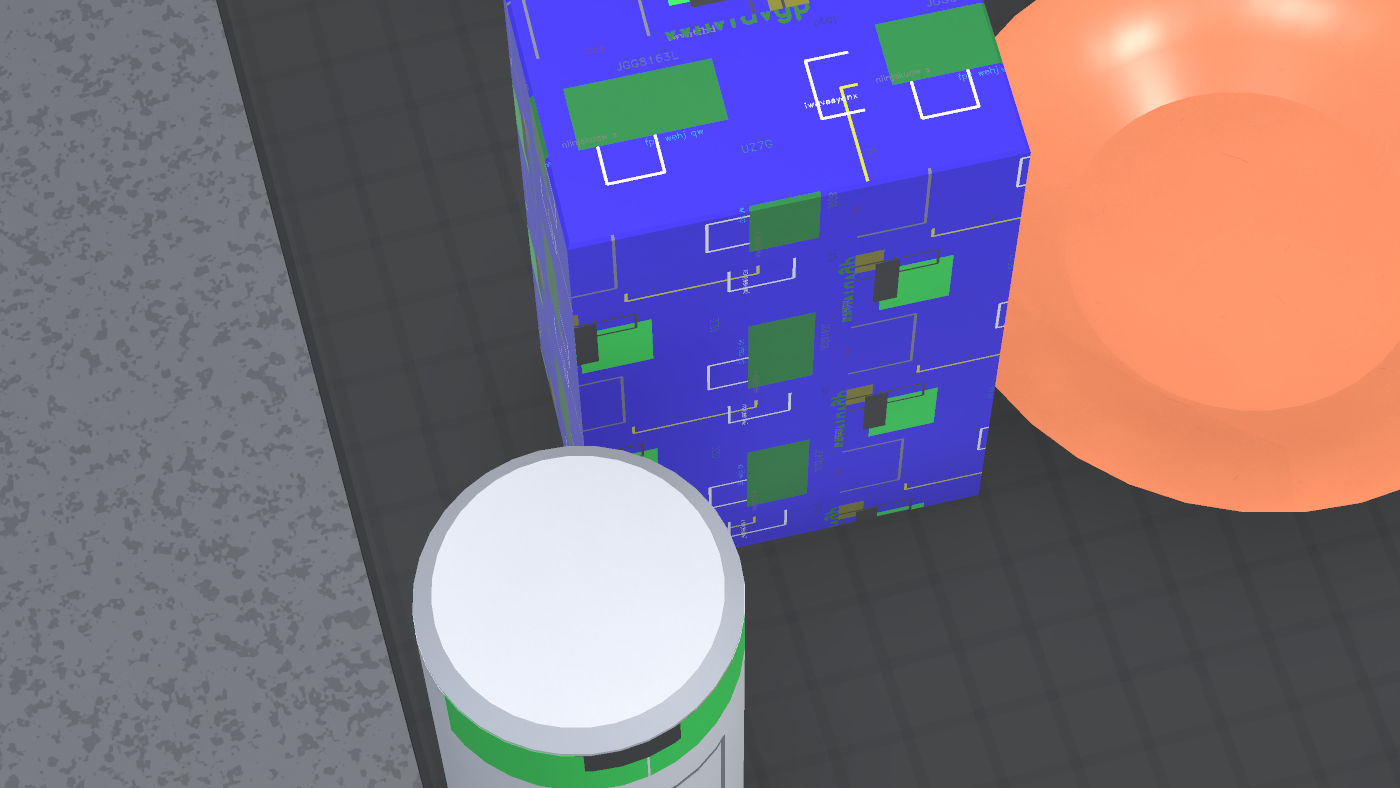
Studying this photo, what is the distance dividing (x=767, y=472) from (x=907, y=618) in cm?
5.6

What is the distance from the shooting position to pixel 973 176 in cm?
71.4

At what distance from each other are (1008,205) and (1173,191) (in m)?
0.171

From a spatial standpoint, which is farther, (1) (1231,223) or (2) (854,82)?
(1) (1231,223)

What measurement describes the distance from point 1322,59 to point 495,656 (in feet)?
0.983

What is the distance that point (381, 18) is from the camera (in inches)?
36.18

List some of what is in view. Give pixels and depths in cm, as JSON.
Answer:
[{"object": "box", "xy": [772, 243], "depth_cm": 72.0}]

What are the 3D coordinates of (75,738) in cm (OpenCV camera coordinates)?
(-25.5, 14.1, 149.2)

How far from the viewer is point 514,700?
2.333 feet

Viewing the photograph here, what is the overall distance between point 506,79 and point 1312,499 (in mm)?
227

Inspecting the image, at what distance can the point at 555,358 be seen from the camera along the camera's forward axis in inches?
32.40

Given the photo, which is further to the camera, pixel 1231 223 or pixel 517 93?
pixel 1231 223

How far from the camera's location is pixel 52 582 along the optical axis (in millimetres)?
1521

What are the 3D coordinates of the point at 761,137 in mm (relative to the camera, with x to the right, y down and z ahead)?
(12, -50, 712)

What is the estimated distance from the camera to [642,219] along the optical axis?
704 mm

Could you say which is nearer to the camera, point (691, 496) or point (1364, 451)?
point (691, 496)

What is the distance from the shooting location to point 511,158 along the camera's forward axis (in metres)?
0.901

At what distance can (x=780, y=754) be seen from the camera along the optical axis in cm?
83.5
